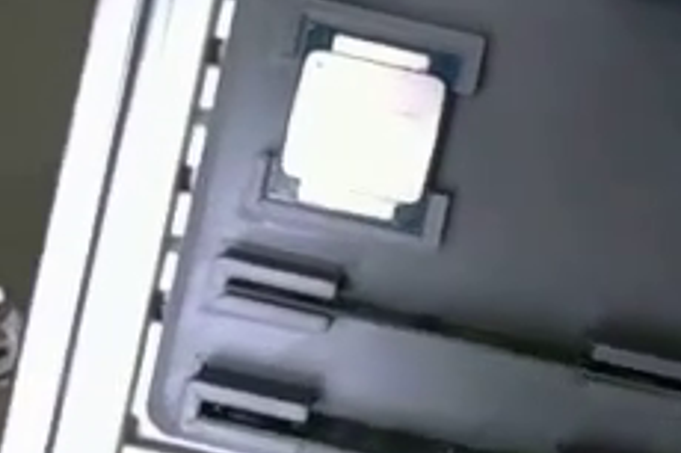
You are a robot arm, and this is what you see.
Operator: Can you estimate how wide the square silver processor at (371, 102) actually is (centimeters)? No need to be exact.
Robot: 4
